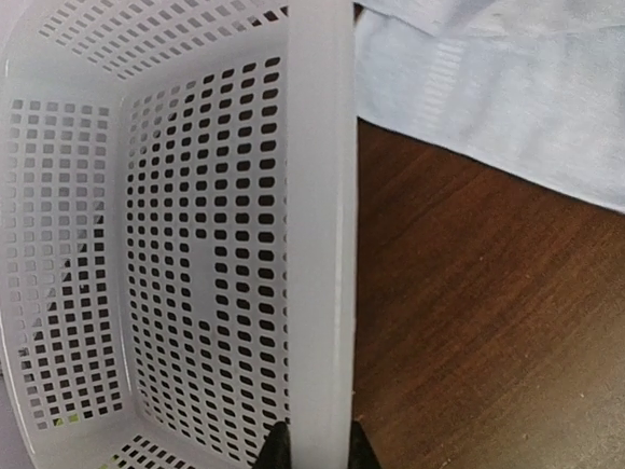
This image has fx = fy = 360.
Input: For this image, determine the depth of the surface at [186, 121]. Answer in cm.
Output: 22.6 cm
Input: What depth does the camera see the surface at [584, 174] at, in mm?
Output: 162 mm
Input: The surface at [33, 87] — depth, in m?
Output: 0.192 m
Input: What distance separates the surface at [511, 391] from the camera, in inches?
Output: 6.6 in
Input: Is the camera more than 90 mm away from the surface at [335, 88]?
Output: no
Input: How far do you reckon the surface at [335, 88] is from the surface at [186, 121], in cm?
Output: 18.7 cm
